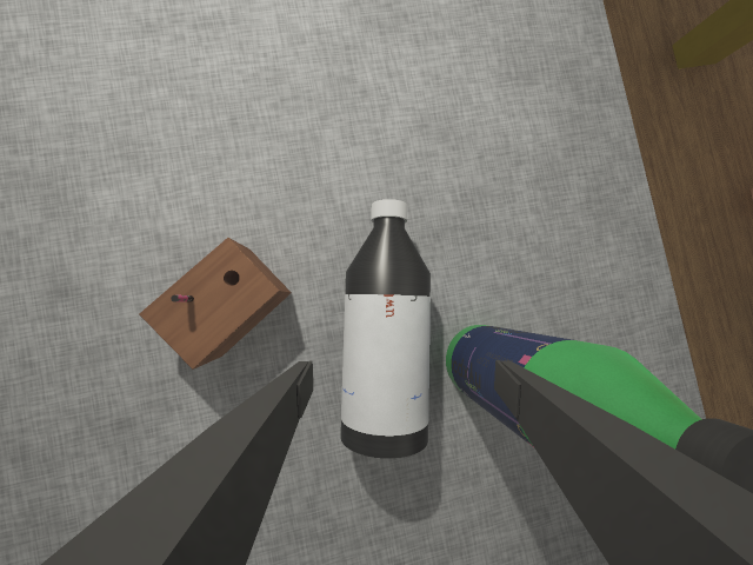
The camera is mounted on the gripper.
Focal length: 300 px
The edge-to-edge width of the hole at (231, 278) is 1.1 centimetres.
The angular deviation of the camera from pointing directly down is 7 deg.
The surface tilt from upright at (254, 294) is 90 deg.
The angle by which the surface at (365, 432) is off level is 31 deg.
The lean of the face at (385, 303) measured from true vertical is 80 deg.
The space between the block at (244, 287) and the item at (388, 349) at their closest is 4.8 centimetres.
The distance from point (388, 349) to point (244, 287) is 11.3 centimetres.
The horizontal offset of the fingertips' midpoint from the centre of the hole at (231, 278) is 11.8 centimetres.
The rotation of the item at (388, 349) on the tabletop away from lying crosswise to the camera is 89 deg.
